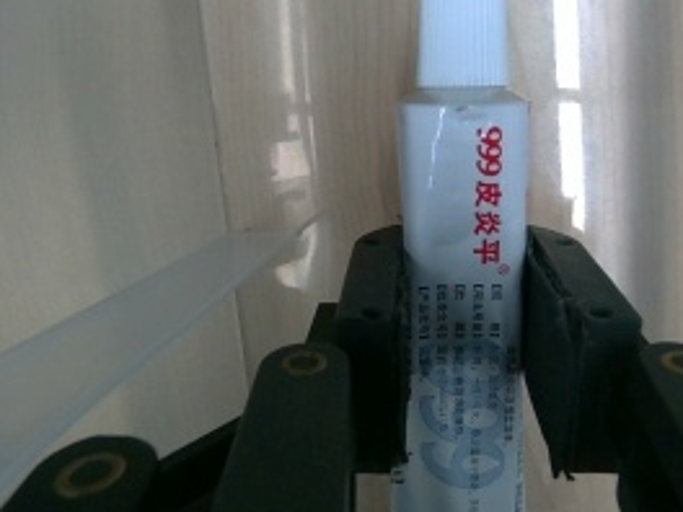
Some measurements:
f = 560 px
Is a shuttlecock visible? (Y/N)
N

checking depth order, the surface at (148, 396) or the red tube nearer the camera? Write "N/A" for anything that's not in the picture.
N/A

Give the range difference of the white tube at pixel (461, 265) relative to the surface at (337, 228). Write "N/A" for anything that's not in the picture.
-4.5 centimeters

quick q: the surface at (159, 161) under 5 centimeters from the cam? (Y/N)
N

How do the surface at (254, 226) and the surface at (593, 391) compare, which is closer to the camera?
the surface at (593, 391)

